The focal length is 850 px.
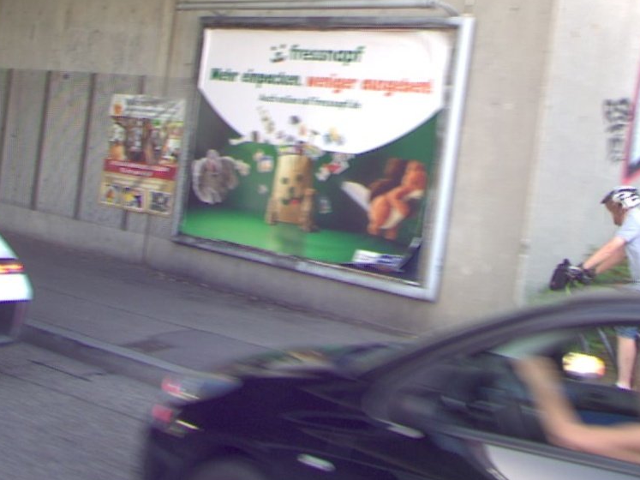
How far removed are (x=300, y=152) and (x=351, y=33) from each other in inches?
54.9

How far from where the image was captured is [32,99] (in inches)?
512

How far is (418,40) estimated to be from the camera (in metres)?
8.52

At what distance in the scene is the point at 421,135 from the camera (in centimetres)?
848

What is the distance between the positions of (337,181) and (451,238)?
57.4 inches

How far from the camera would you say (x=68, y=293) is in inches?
355

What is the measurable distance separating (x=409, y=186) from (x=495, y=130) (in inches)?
40.9

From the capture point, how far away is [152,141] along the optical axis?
36.6 ft

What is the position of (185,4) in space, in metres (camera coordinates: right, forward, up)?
(-1.72, 10.86, 2.91)

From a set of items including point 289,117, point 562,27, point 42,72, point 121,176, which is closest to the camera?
point 562,27

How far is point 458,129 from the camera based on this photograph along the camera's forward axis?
831 centimetres

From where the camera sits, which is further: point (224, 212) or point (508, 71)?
point (224, 212)

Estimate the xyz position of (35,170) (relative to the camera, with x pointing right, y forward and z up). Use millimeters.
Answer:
(-4223, 12824, 1007)

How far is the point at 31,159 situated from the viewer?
42.6 ft

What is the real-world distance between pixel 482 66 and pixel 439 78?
0.44m

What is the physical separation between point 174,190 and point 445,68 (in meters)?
4.21

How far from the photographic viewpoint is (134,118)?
449 inches

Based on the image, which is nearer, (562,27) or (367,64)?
(562,27)

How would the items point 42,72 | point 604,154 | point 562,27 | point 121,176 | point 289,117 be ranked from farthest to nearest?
point 42,72, point 121,176, point 289,117, point 604,154, point 562,27

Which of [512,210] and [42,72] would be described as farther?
[42,72]

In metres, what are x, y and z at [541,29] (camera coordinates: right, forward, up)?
(2.09, 7.82, 1.91)

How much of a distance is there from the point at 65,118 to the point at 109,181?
1.42 m

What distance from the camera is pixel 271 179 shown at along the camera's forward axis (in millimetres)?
9754
